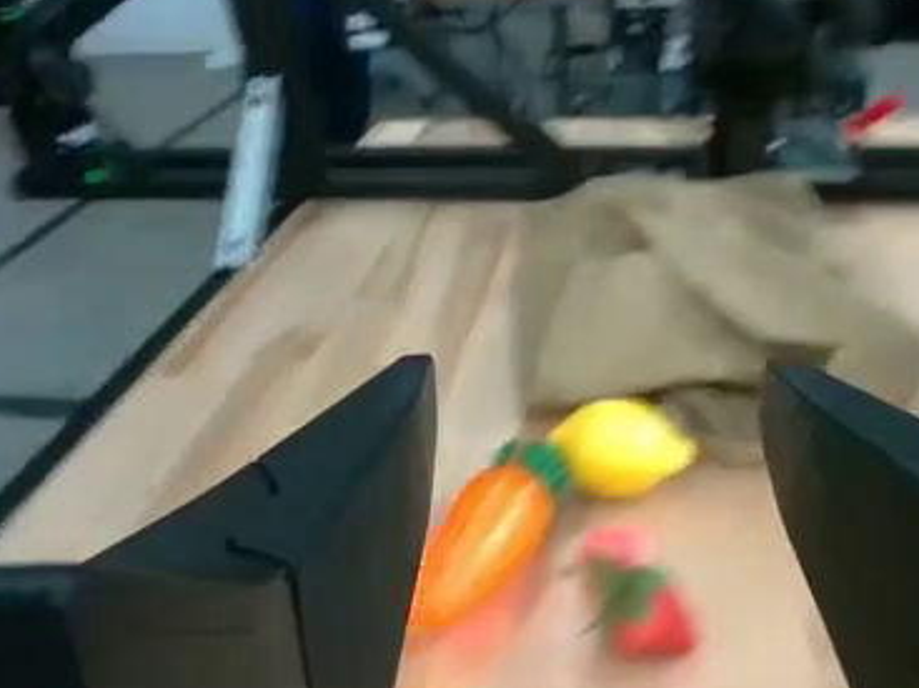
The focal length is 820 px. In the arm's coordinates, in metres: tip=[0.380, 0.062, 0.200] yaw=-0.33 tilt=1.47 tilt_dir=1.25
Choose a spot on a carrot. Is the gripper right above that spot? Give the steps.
Carrot: at (484, 541)
Spot straight below the gripper: below the picture
Offset right in the picture ≈ -0.044 m
Offset up in the picture ≈ 0.141 m
Picture right, in the arm's axes = (cos(yaw), sin(yaw)) = (cos(-0.33), sin(-0.33)) = (0.946, -0.324)
Picture up, in the arm's axes = (-sin(yaw), cos(yaw)) = (0.324, 0.946)
Move = offset right × picture right + offset up × picture up = -0.044 × (0.946, -0.324) + 0.141 × (0.324, 0.946) = (0.004, 0.148) m
New position = tip + move = (0.380, 0.062) + (0.004, 0.148) = (0.384, 0.210) m
Distance to move = √(0.004² + 0.148²) = 0.148 m
Lined up (within 0.02 m)? 0.148 ≥ 0.02, so no
